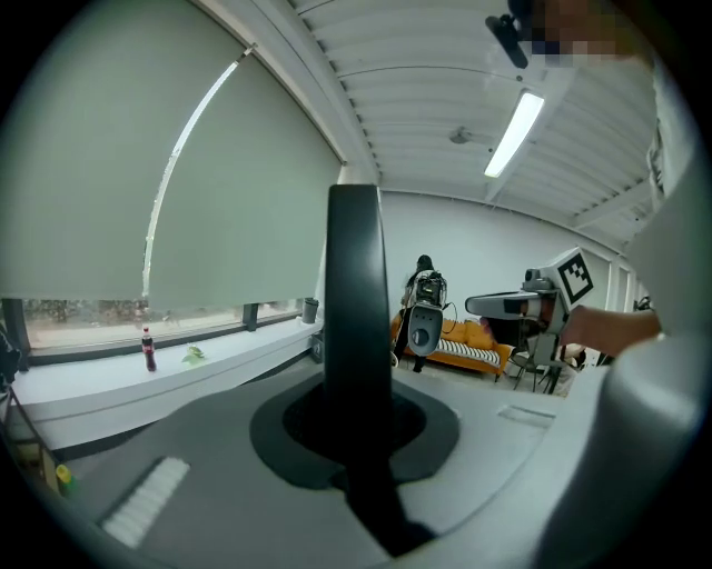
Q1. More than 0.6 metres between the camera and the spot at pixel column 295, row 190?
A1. yep

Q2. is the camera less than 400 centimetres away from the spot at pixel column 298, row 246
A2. yep

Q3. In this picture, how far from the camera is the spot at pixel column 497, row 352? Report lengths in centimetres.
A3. approximately 183.4 centimetres

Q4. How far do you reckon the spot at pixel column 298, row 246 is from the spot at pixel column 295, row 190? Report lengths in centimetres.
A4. approximately 55.7 centimetres

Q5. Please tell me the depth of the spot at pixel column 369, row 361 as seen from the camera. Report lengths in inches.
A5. approximately 2.6 inches

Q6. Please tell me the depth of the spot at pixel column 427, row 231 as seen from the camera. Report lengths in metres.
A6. approximately 2.747 metres

